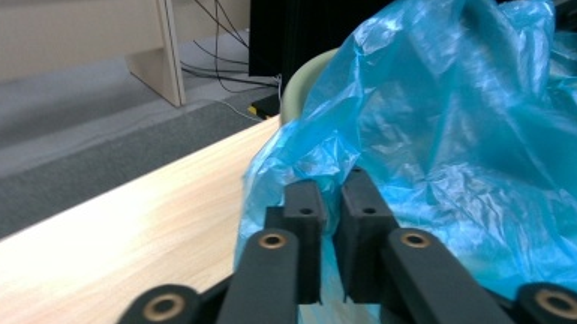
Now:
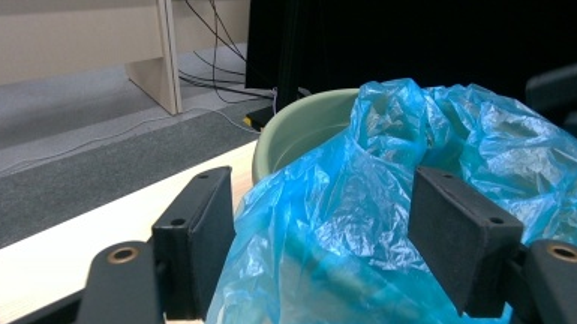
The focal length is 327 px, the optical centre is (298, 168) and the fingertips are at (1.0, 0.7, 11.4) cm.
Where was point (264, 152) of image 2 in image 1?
[296, 96]
